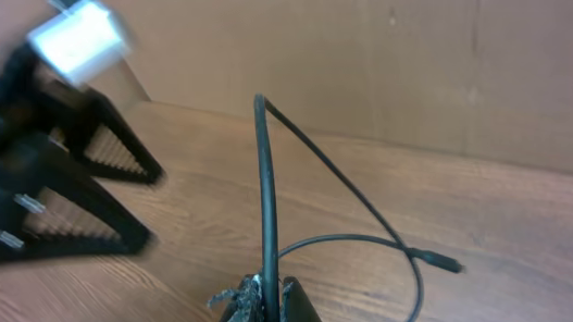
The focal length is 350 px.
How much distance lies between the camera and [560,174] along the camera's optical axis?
1.588 feet

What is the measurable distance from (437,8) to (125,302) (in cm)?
61.2

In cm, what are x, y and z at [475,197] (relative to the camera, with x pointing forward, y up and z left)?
(49.8, -5.1, -26.5)

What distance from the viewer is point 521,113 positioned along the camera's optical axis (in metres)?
0.459

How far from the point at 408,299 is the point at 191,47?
1.995 feet

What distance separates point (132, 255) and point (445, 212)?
1.422 feet

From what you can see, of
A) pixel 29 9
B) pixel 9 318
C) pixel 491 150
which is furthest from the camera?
pixel 29 9

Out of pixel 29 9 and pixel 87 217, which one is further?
pixel 29 9

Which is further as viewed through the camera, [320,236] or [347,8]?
[320,236]

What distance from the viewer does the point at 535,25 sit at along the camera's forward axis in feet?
1.250

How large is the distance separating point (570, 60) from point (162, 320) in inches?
24.14

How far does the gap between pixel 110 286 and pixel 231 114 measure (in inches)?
17.27

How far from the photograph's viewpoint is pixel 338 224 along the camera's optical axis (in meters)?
0.535

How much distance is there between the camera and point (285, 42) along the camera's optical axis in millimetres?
584

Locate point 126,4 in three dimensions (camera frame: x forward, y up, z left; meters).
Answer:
(0.742, 0.332, 0.340)

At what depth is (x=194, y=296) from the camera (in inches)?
20.66

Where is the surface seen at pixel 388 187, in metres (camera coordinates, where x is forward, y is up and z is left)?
(0.555, -0.042, -0.159)

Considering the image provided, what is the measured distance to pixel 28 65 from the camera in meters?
0.182

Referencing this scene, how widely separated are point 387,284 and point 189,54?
0.589 meters

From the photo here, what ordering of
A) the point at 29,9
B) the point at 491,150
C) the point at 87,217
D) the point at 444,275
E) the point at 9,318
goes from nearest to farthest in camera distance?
the point at 87,217, the point at 444,275, the point at 491,150, the point at 9,318, the point at 29,9

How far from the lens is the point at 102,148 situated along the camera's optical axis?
260 mm

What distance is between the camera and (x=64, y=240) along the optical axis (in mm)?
172

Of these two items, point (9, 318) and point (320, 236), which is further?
point (9, 318)
